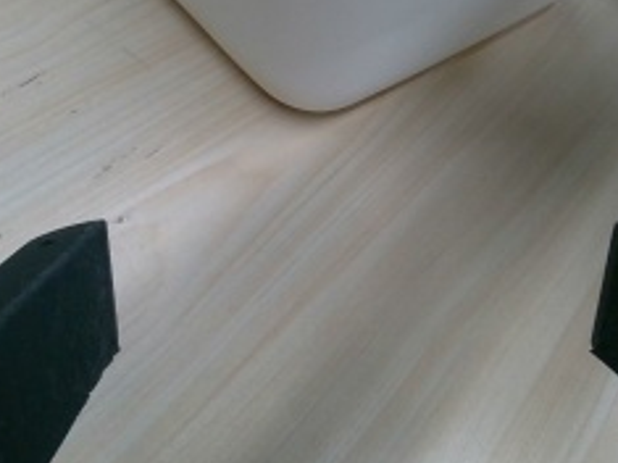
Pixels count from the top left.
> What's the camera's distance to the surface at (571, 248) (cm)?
25.4 centimetres
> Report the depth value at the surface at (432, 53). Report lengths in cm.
27.7 centimetres
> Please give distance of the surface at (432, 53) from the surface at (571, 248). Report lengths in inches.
4.4 inches
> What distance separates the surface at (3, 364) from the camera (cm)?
6.5 centimetres
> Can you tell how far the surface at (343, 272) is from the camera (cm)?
22.5 centimetres
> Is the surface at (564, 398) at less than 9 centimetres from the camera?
no
